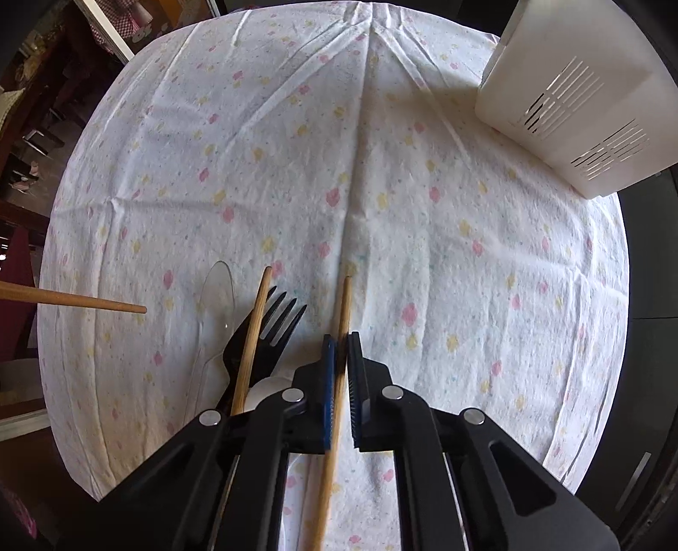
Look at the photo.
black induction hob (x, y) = Can't see any black induction hob.
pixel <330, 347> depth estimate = 113 mm.
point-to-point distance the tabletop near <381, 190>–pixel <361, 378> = 102 mm.
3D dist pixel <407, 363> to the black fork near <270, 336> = 72 mm.
